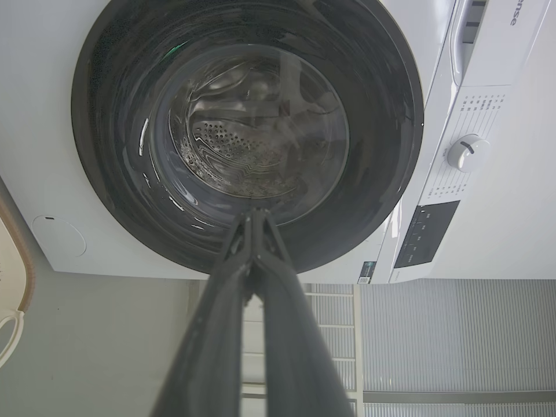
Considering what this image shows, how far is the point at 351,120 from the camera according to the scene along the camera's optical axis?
15.70 inches

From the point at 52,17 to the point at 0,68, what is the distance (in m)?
0.123

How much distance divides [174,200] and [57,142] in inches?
8.17

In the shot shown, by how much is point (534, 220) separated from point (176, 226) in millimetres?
700

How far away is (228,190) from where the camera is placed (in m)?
0.539

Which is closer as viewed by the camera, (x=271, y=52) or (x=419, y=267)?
(x=271, y=52)

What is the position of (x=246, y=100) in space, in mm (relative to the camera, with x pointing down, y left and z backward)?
(-172, 51, -445)

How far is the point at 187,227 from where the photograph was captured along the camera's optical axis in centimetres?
49.3

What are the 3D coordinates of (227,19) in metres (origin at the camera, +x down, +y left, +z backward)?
(-0.227, 0.060, -0.325)

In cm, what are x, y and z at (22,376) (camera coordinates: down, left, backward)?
(36.1, 54.4, -54.9)

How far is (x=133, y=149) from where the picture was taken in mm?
414

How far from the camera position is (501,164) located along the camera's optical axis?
498 millimetres

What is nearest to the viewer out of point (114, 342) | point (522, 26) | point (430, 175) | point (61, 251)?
point (522, 26)

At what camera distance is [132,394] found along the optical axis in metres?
1.018

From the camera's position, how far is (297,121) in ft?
1.465

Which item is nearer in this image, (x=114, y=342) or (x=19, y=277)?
(x=19, y=277)

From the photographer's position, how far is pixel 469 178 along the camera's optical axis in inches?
19.59

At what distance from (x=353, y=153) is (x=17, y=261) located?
1.739 ft

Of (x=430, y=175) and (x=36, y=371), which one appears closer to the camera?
(x=430, y=175)

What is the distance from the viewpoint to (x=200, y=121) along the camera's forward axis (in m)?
0.468

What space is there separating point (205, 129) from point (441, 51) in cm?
35.9

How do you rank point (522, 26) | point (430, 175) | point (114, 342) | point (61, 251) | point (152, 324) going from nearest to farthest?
point (522, 26) → point (430, 175) → point (61, 251) → point (114, 342) → point (152, 324)

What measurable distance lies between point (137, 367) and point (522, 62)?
4.537 feet
